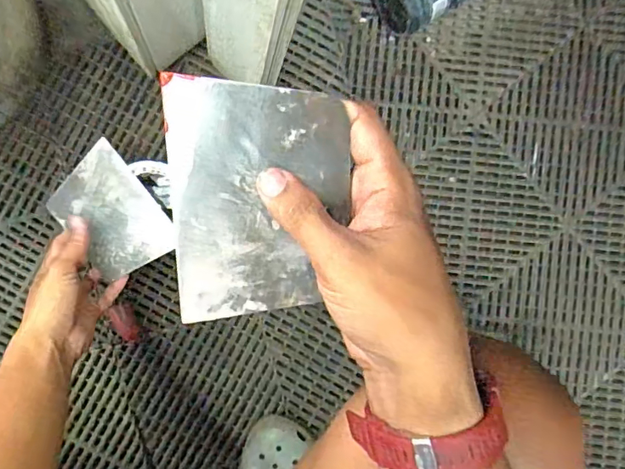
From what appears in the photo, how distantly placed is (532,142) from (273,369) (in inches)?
18.54

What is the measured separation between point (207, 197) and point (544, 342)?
624 mm

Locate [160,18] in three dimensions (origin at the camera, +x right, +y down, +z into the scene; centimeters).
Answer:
(-15.1, -21.4, 48.3)

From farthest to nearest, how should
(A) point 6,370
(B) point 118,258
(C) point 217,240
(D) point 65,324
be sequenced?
(B) point 118,258 → (D) point 65,324 → (A) point 6,370 → (C) point 217,240

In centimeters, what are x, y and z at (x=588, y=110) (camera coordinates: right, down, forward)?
(36.9, -17.0, 76.4)

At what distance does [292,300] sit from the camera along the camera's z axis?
11.87 inches

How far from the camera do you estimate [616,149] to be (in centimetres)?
77.2

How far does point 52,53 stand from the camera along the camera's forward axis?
2.096ft

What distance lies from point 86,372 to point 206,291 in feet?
1.513

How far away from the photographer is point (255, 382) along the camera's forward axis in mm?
693

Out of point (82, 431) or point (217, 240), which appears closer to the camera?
point (217, 240)

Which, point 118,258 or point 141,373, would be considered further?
point 141,373

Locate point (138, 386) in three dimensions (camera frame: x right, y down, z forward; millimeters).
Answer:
(-238, 207, 666)

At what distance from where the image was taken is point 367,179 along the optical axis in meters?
0.272

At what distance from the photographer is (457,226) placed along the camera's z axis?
0.741m

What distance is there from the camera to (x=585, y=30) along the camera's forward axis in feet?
2.528

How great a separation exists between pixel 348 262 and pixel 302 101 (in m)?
0.089

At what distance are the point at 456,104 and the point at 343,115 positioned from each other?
51.2cm

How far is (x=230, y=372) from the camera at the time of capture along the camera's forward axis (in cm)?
68.8

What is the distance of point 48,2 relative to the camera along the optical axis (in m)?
0.652

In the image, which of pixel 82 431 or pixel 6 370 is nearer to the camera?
pixel 6 370

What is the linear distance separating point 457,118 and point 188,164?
547 mm

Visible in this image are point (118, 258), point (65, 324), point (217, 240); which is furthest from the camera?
point (118, 258)
